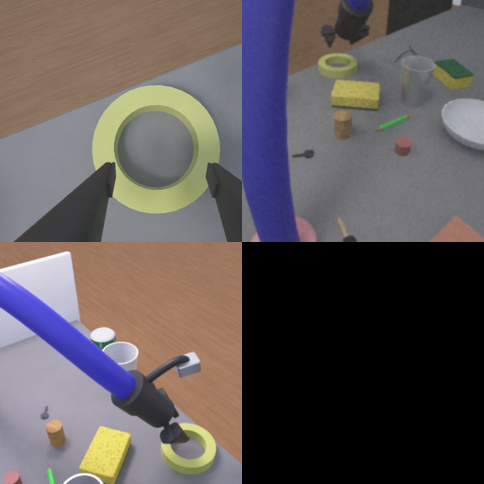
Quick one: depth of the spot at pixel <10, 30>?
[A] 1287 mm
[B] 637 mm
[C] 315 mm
[A]
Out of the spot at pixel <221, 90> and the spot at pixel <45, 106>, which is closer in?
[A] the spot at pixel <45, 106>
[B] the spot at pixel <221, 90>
[B]
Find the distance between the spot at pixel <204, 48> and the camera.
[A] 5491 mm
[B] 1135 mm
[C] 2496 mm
[B]
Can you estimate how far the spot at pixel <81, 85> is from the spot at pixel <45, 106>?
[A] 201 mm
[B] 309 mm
[A]
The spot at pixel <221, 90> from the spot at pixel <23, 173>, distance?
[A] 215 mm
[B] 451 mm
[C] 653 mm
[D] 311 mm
[A]
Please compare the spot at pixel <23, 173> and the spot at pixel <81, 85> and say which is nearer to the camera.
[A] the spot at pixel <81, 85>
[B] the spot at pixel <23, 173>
[B]
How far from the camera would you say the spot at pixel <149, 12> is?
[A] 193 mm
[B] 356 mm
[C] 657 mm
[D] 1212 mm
[D]
